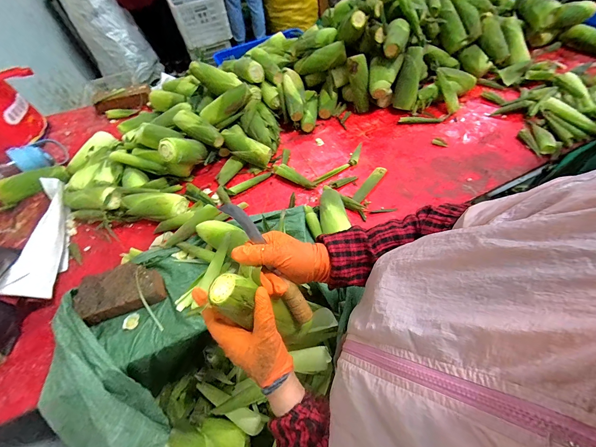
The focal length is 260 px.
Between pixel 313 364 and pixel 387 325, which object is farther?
pixel 313 364

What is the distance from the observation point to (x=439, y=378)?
206 millimetres

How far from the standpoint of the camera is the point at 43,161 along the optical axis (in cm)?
90.3

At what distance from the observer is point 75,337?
0.559 m

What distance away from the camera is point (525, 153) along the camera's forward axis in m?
0.765

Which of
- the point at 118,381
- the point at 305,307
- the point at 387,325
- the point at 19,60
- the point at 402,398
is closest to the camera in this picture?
the point at 402,398

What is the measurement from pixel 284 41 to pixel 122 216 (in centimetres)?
96.2

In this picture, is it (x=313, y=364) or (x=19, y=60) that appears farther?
(x=19, y=60)

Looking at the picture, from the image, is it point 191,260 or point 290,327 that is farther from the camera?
point 191,260

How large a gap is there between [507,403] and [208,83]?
104.4 centimetres

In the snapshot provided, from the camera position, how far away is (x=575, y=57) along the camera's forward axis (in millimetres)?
942

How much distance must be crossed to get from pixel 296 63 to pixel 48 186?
0.879 metres

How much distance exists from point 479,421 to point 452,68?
1069mm

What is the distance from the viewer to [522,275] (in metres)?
0.189

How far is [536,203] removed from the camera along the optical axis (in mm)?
226

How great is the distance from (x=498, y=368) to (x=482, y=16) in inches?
48.17

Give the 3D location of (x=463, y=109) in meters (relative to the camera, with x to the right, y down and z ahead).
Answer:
(0.564, -0.390, 0.902)

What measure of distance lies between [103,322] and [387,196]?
2.548ft

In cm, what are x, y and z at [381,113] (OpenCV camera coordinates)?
(30.6, -40.3, 97.0)

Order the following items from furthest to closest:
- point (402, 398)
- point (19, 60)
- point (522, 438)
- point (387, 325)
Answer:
1. point (19, 60)
2. point (387, 325)
3. point (402, 398)
4. point (522, 438)

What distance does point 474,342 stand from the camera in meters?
0.192

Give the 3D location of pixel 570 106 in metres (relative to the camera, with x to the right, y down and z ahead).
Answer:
(0.821, -0.352, 0.797)

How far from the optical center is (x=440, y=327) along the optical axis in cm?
21.2
